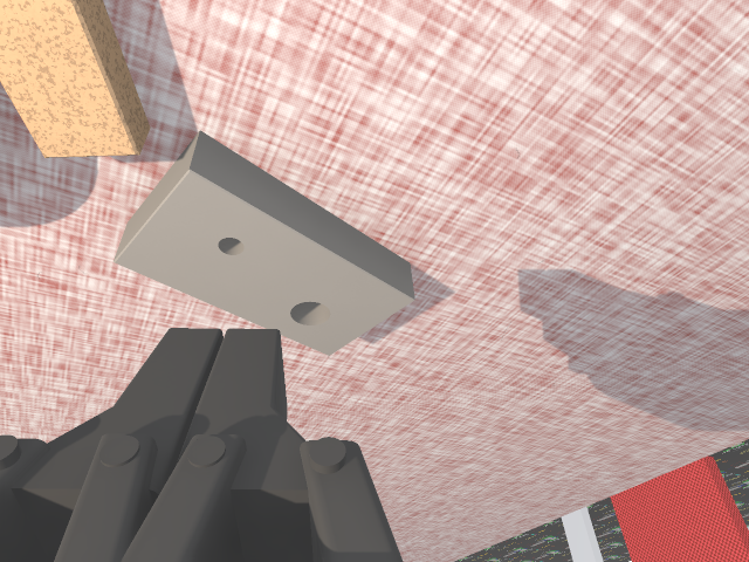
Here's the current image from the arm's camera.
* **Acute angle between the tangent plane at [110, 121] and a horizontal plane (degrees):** 0°
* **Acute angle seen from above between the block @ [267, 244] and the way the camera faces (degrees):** 44°
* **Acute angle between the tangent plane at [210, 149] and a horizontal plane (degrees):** 90°
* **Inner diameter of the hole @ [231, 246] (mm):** 9 mm
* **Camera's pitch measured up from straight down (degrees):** 50°
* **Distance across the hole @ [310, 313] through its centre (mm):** 16 mm
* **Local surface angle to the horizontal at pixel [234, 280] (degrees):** 0°
